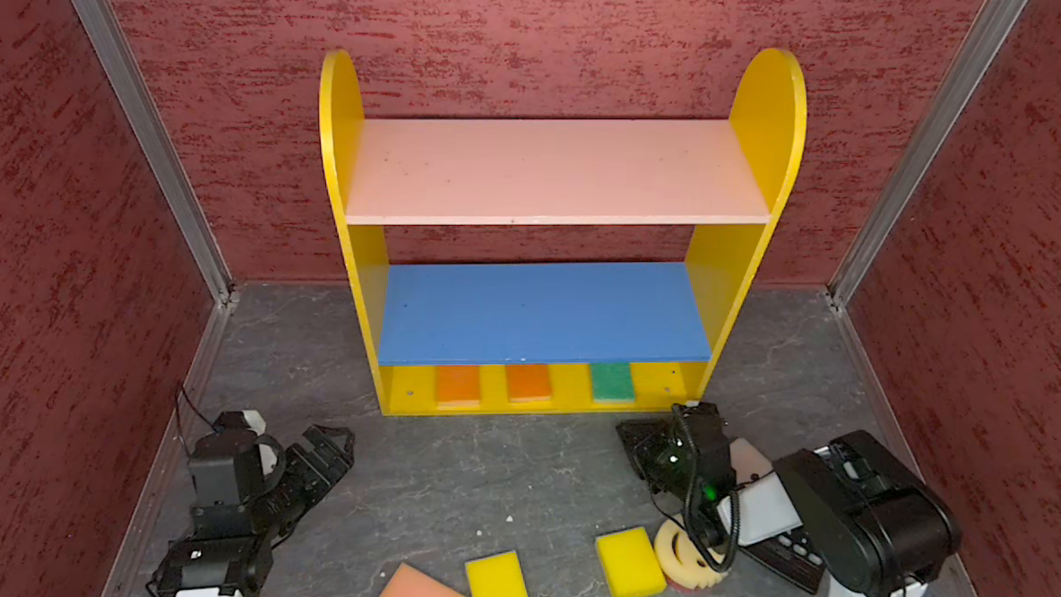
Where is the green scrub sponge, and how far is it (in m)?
(611, 382), 1.076 m
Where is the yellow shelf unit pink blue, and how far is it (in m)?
(449, 340), 0.936 m
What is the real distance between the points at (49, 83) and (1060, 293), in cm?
126.8
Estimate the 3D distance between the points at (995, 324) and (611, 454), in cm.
56.0
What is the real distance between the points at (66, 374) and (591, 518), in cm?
73.1
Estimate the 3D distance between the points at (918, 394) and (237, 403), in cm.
111.7
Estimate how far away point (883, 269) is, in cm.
116.5
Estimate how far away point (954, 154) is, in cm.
98.0
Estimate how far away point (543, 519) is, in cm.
94.3
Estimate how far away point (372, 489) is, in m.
0.97
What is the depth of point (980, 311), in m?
0.92
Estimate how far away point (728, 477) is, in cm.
80.6
